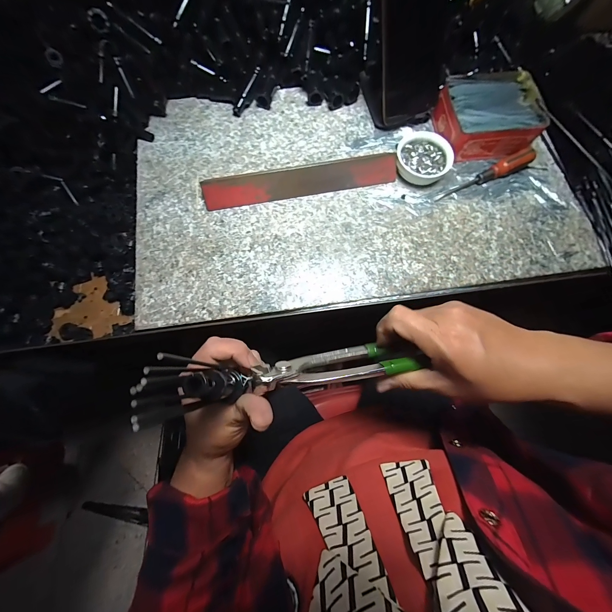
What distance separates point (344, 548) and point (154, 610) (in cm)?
17.6

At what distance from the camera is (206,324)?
0.334 m

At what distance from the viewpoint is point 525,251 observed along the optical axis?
1.190 feet

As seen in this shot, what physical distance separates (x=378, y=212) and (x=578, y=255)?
26.5 centimetres

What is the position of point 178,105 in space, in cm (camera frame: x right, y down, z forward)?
(-19.5, -30.7, 42.2)

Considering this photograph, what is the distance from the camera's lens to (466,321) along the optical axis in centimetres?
19.9

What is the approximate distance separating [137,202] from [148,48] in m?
0.214

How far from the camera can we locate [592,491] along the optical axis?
0.658 ft

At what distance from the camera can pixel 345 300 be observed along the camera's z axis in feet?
1.120

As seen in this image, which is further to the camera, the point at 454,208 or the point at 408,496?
the point at 454,208

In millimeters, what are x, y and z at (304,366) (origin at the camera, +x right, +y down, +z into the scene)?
(-1, 48, 220)

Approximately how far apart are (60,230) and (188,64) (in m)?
0.296

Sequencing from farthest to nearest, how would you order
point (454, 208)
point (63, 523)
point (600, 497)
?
1. point (63, 523)
2. point (454, 208)
3. point (600, 497)

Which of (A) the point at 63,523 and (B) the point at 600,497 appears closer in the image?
(B) the point at 600,497

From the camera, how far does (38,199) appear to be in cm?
36.3

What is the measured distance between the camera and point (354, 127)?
415 mm

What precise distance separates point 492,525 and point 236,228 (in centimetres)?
37.5

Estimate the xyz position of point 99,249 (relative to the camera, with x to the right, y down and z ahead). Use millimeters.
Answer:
(-272, -74, 364)

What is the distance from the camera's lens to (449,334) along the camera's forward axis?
19.3 cm

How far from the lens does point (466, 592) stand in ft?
0.485

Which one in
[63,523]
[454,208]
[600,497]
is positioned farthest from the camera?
[63,523]

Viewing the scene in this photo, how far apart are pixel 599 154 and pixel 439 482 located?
0.467m
